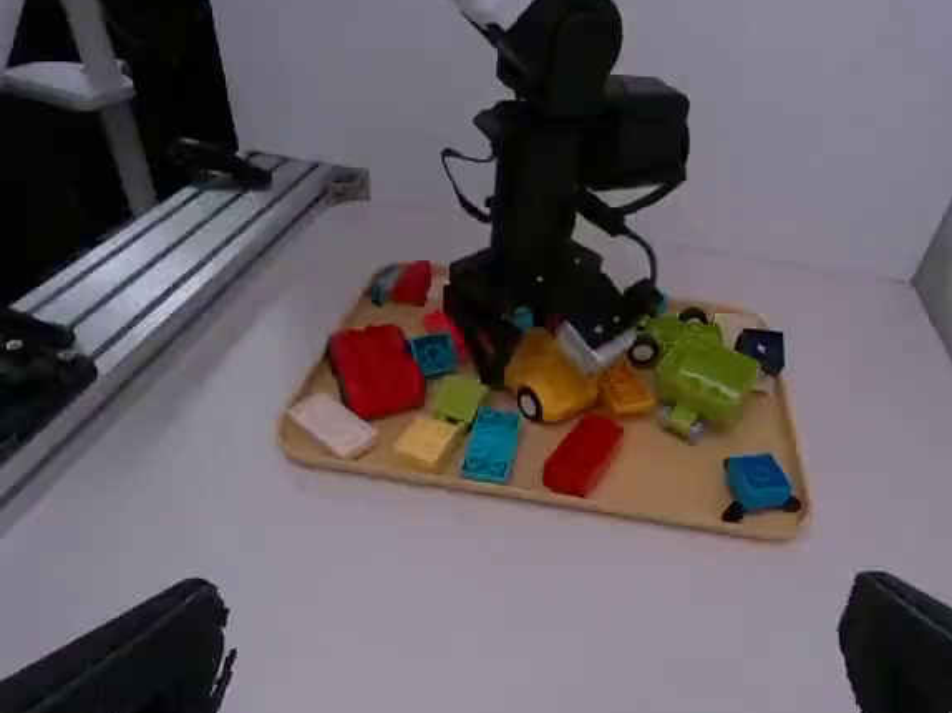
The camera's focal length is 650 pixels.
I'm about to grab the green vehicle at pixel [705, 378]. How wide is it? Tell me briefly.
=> Roughly 2.6 in.
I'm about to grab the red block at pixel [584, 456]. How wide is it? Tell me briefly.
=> Roughly 1.4 in.
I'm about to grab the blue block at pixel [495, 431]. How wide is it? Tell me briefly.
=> Roughly 1.3 in.
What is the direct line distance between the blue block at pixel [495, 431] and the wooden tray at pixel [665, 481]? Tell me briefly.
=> Straight line: 5.0 in.
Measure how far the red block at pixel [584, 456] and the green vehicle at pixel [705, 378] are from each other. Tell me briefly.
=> Best guess: 4.8 in.
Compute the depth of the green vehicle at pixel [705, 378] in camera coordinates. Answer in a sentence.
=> The depth is 19.5 in.
